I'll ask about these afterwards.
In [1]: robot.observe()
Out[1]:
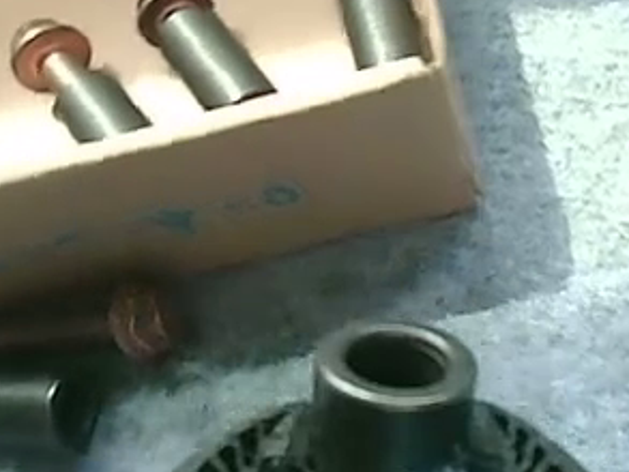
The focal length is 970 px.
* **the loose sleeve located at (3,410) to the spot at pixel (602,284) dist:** 127 mm
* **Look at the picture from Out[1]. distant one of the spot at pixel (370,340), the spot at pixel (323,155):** The spot at pixel (323,155)
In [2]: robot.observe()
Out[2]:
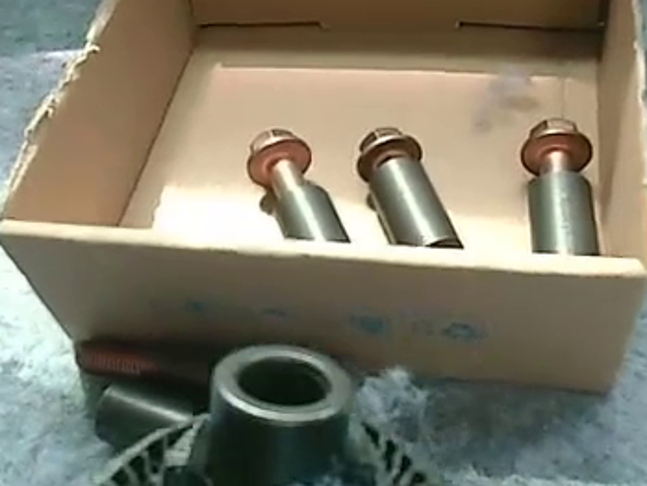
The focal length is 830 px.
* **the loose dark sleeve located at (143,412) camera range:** 208 mm
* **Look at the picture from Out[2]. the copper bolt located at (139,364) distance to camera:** 225 mm
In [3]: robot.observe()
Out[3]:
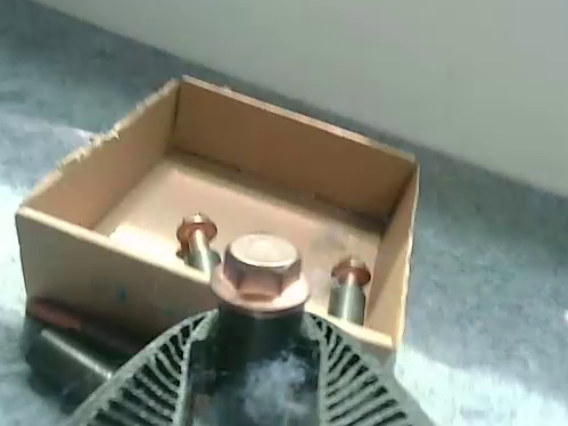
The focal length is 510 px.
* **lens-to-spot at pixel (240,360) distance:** 106 mm
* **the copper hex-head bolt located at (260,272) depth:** 99 mm
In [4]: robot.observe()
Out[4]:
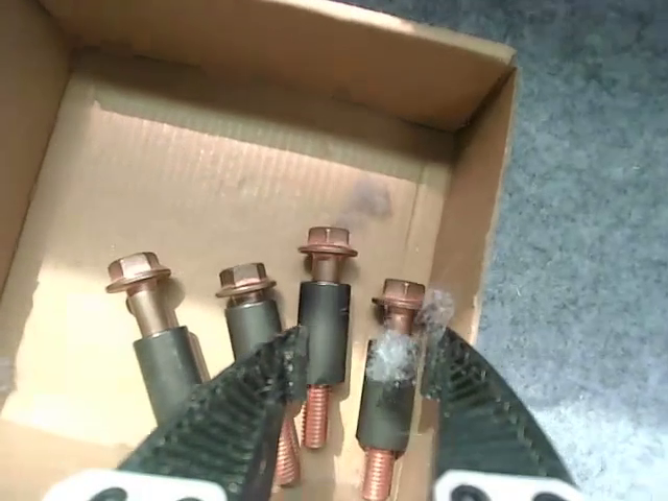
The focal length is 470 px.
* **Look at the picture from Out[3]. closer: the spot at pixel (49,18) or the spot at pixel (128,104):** The spot at pixel (128,104)
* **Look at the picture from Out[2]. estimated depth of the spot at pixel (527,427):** 208 mm
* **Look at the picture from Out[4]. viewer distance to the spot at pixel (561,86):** 188 mm
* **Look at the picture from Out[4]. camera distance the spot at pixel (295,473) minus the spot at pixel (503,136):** 20 mm
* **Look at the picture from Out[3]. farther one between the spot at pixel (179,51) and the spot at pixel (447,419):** The spot at pixel (179,51)
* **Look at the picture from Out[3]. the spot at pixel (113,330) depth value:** 212 mm
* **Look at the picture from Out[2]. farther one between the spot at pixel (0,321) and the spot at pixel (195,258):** The spot at pixel (0,321)
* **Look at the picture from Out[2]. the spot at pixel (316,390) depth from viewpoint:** 115 mm
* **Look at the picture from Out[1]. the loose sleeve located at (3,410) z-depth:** 210 mm
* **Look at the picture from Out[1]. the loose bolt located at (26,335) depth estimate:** 224 mm
